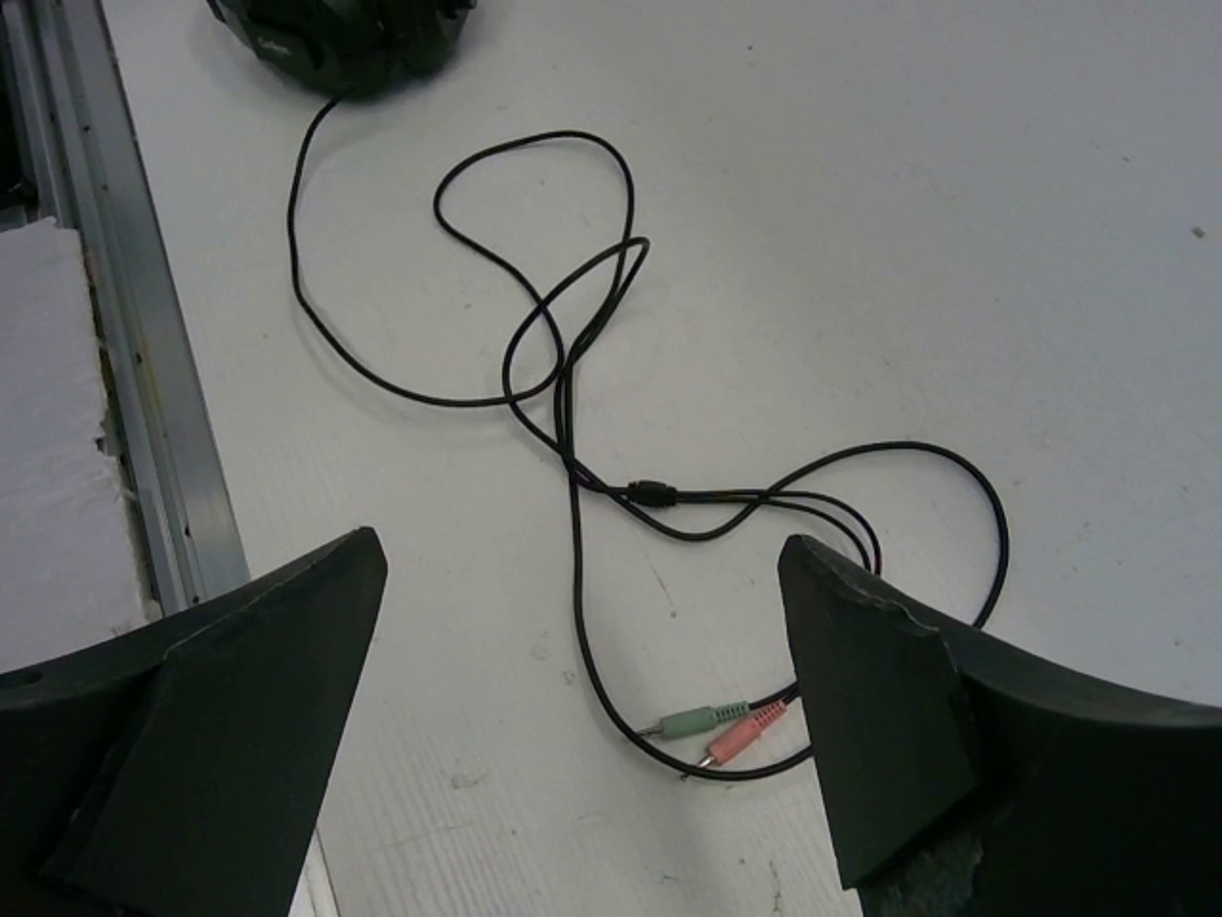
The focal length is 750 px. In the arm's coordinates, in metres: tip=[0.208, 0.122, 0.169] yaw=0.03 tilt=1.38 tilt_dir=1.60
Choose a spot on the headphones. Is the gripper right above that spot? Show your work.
Headphones: at (337, 46)
Where the gripper would land: (604, 698)
Error right in the picture ≈ -0.153 m
Error up in the picture ≈ 0.351 m
Picture right, in the arm's axes = (cos(yaw), sin(yaw)) = (cos(0.03), sin(0.03)) = (1.000, 0.030)
Picture up, in the arm's axes = (-sin(yaw), cos(yaw)) = (-0.030, 1.000)
Move = error right · picture right + error up · picture up = -0.153 · (1.000, 0.030) + 0.351 · (-0.030, 1.000) = (-0.164, 0.346) m
Goal = tip + move = (0.208, 0.122) + (-0.164, 0.346) = (0.044, 0.468) m
Distance to move = √((-0.164)² + 0.346²) = 0.383 m
Lined up (within 0.02 m)? 0.383 ≥ 0.02, so no
